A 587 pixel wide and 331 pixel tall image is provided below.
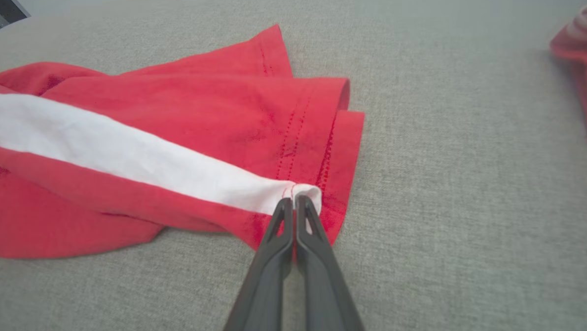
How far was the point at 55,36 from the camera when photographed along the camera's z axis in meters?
0.314

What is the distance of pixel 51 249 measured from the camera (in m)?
0.126

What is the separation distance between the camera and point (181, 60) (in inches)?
7.75

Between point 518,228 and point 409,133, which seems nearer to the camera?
point 518,228

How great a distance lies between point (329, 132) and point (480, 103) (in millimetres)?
105

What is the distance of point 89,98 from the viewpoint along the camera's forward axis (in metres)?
0.149

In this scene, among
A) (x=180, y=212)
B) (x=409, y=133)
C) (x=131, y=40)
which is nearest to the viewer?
(x=180, y=212)

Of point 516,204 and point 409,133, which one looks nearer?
point 516,204

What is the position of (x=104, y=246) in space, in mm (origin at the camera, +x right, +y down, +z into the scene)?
(-101, 43, 124)

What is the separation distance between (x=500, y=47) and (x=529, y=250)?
0.490ft

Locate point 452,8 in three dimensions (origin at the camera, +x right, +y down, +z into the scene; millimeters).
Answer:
(136, -134, 213)

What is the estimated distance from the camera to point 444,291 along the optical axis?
97 mm

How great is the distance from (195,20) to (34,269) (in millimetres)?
256

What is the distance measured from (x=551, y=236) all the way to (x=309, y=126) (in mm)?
118

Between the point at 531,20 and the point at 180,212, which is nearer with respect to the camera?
the point at 180,212

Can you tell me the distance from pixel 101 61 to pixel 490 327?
349mm

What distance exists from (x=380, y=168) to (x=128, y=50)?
266 millimetres

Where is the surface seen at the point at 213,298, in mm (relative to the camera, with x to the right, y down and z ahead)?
(-37, 61, 107)

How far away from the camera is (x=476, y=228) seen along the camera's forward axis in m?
0.108

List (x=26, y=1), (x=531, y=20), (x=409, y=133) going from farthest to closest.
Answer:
1. (x=26, y=1)
2. (x=531, y=20)
3. (x=409, y=133)

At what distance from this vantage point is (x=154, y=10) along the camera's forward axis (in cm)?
30.4

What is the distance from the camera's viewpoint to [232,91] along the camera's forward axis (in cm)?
13.0

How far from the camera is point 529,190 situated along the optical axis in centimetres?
11.4
